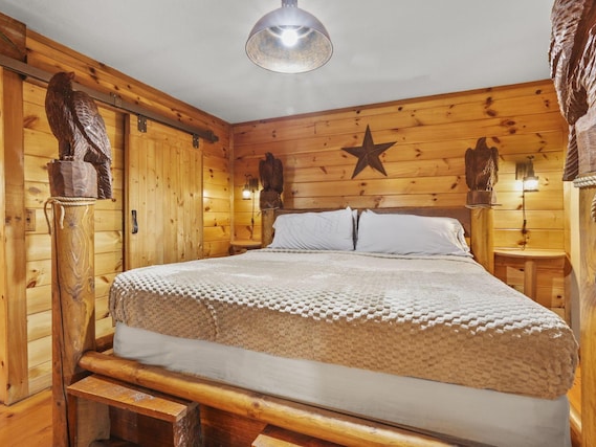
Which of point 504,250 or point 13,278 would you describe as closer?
point 13,278

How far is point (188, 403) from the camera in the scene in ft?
3.51

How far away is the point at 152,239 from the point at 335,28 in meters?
2.16

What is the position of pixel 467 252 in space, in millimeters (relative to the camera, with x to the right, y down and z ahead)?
(1208, 209, 2211)

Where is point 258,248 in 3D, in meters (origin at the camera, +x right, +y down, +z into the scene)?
(-0.41, 0.26, 3.19)

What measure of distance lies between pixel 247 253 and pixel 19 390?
1531 mm

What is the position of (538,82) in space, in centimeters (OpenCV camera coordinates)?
(200, -118, 259)

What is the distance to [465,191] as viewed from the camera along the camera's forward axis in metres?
2.82

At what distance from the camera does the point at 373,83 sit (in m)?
2.64

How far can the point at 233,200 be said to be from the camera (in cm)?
386

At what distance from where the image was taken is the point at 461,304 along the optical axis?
893mm

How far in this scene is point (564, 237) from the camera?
254cm

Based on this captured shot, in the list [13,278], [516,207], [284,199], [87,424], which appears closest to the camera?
[87,424]

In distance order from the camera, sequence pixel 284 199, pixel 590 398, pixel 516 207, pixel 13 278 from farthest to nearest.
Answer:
pixel 284 199 > pixel 516 207 > pixel 13 278 > pixel 590 398

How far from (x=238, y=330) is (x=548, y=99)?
10.1 feet

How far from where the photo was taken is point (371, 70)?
2415mm

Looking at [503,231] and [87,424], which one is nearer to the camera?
[87,424]

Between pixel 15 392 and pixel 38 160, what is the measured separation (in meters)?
1.36

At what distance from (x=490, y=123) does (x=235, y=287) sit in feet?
8.97

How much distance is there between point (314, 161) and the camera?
338cm

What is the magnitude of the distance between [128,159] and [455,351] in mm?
2613

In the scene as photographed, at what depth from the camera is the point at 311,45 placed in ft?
5.01

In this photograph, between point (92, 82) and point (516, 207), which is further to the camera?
point (516, 207)
